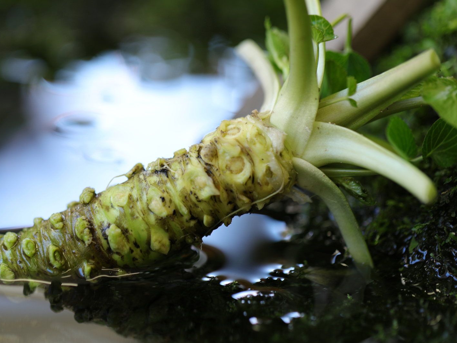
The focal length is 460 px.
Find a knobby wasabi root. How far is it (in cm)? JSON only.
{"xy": [147, 210], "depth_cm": 18.5}
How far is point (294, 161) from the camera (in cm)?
18.3
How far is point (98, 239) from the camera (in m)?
0.192
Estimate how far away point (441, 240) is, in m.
0.194
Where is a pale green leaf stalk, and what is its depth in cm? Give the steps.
Position in the image: (365, 157)
Endpoints: (311, 134), (434, 187)
Size in pixels = √((434 - 311)² + (187 - 134)²) = 134 px
Physical size ≈ 5.0 cm
Depth = focal length × physical size / size in pixels = 460 × 5.0 / 134 = 17.2 cm
